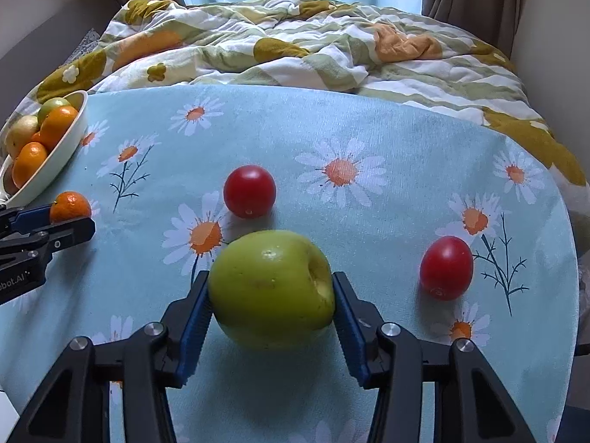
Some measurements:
Estimate the green apple at 270,282's real width, not how big it looks in the image.
about 4.8 centimetres
In the actual world, the cream ceramic bowl at 62,153 is how far from the green apple at 270,282?
about 27.2 centimetres
